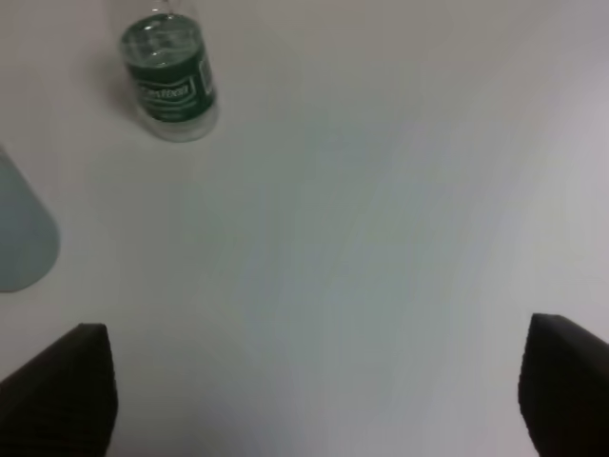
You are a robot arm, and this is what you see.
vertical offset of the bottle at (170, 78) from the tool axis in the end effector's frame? up: 23 mm
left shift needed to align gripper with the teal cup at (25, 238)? yep
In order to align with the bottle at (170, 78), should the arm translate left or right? left
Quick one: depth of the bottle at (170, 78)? 377 mm
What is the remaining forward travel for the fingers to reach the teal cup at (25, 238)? 221 mm
